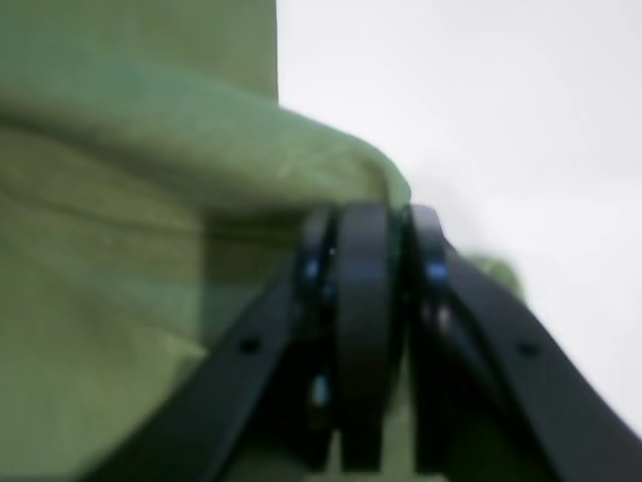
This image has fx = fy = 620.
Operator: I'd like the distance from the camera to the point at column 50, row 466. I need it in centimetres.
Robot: 15.2 cm, roughly.
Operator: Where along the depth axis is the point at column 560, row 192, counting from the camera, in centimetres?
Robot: Looks like 17.3 cm.
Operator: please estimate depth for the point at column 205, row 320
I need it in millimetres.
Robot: The depth is 148 mm.
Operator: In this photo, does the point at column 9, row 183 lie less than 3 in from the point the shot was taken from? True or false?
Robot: False.
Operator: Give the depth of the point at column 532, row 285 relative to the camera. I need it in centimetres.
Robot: That's 17.5 cm.
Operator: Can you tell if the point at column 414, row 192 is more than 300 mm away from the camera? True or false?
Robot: False.
